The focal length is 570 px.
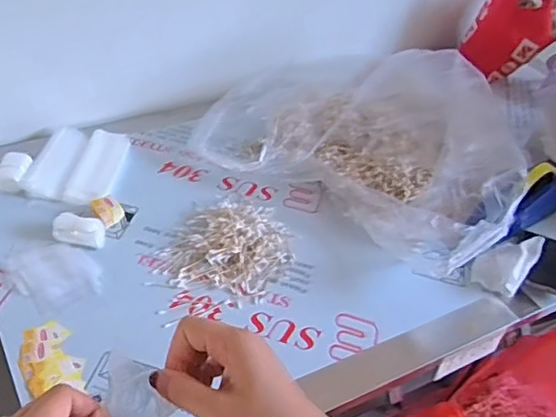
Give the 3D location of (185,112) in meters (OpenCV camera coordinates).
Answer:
(-0.212, -0.215, 1.292)

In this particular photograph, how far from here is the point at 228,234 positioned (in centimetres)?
96.3

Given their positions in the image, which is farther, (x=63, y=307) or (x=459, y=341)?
(x=459, y=341)

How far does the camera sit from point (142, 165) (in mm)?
1123

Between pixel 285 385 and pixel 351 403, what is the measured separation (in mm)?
726

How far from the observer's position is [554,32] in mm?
1499

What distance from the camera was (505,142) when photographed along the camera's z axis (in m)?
1.10

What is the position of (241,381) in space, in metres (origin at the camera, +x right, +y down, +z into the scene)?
(-0.024, 0.112, 0.361)

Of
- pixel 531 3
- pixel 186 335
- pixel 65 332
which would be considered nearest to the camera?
pixel 186 335

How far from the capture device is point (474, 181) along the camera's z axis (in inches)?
42.49

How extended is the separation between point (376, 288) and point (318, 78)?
51.4 centimetres

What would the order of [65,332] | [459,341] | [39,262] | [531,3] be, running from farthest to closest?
[531,3] > [459,341] > [39,262] > [65,332]

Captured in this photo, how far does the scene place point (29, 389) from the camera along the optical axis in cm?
74.5

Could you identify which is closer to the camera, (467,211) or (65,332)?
(65,332)

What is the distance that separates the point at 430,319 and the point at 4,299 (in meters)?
0.71

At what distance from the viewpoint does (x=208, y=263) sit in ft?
3.09

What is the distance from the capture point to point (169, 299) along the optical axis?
35.17 inches

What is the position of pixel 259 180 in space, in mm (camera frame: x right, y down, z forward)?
(-39, -51, 1109)

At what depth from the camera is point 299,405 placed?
1.179 feet

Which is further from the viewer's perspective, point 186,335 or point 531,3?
point 531,3

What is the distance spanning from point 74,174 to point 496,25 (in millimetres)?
1077

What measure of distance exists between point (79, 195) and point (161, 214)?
0.16 metres

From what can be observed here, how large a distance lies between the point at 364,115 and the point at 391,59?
289 millimetres
